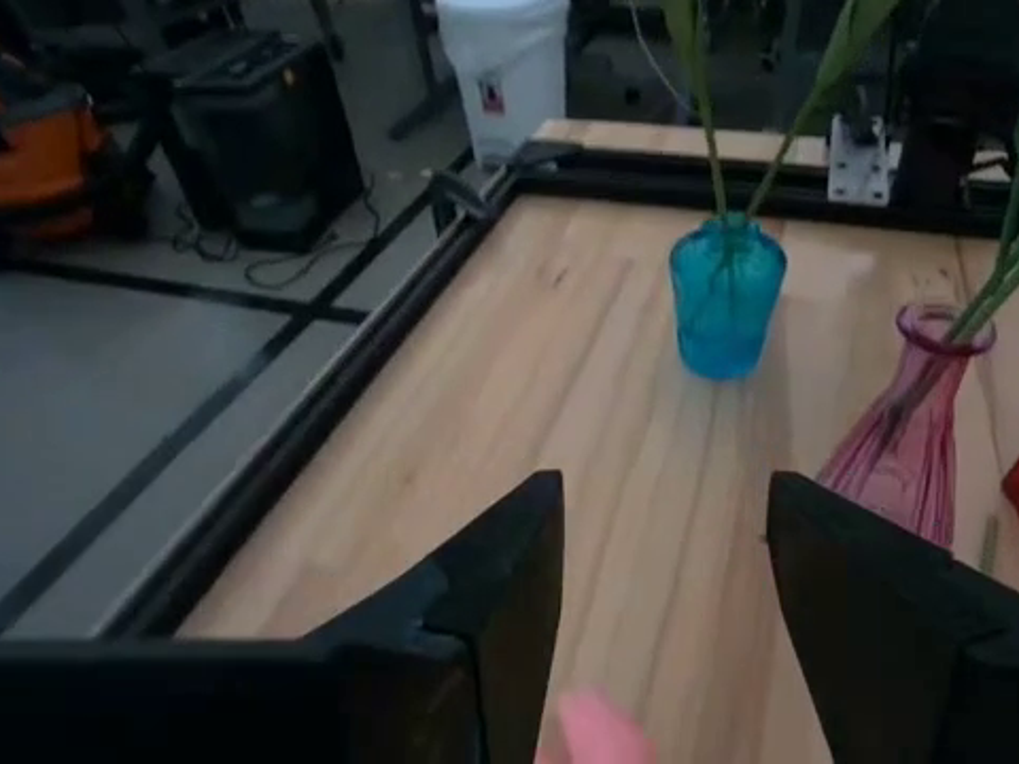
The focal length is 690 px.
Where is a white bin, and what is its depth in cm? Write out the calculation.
Location: (504, 35)
Endpoints: (457, 82), (563, 82)
Size in pixels = 563 − 457 = 106 px
Real size ≈ 37.1 cm
Depth = focal length × real size / size in pixels = 690 × 37.1 / 106 = 241.5 cm
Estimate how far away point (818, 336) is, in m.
0.48
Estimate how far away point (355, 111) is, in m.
3.14
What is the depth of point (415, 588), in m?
0.07
